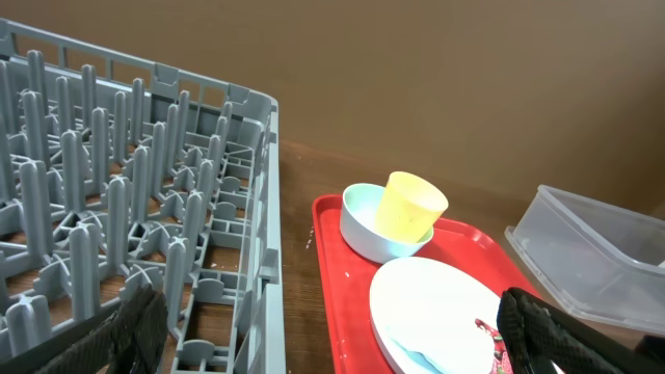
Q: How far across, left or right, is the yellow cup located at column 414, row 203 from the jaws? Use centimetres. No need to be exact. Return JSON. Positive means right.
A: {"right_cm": 9}
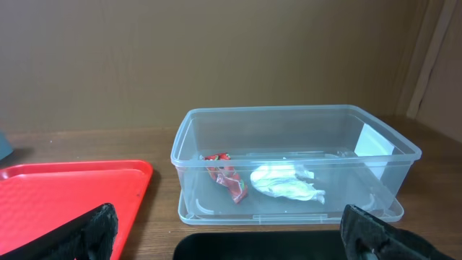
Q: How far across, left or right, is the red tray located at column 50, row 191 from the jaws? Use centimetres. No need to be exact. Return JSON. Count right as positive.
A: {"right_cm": -31}
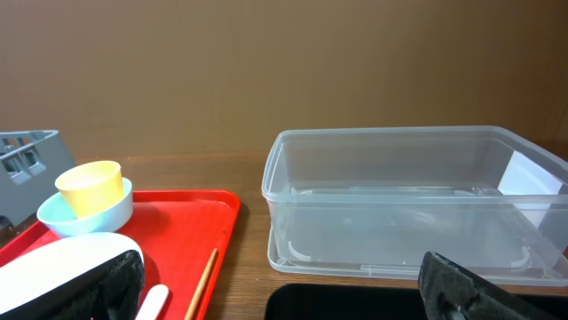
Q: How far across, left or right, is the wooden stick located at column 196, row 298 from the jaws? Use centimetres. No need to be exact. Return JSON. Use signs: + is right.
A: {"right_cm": -9}
